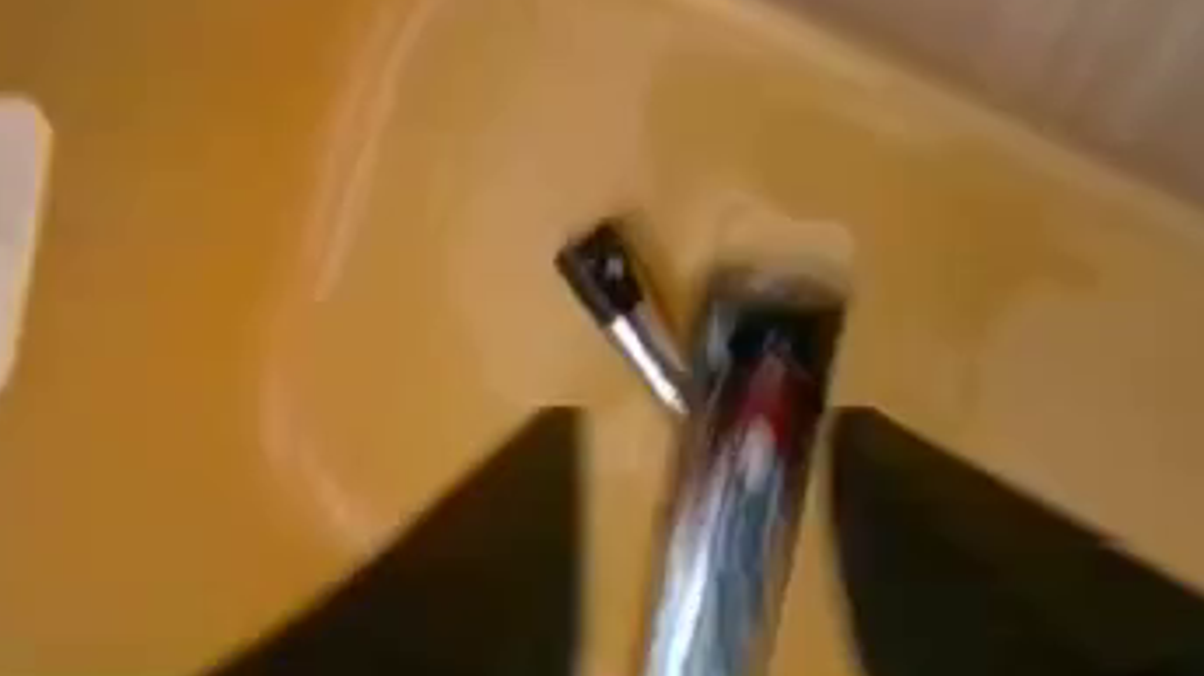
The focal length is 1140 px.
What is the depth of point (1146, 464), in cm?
14.9
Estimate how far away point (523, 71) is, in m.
0.165
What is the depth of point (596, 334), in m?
0.172
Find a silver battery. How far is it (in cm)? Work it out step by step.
Pixel: (708, 628)
Endpoints: (668, 514), (795, 539)
Size in the image = √((795 − 668)² + (539 − 514)²) = 129 px
Real size ≈ 1.3 cm
Depth = focal length × real size ÷ size in the image = 1140 × 1.3 ÷ 129 = 11.5 cm
